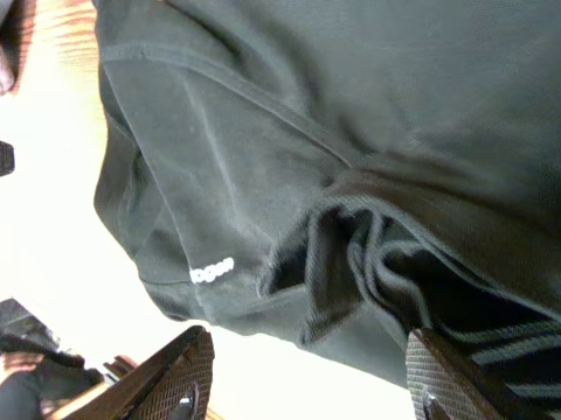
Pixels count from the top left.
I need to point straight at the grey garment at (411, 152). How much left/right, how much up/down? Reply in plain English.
4.1 cm to the right and 2.8 cm up to line up with the grey garment at (411, 152).
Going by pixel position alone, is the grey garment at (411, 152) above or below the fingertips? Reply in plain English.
In the image, the grey garment at (411, 152) is above the fingertips.
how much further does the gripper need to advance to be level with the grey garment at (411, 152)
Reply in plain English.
About 7.7 cm.
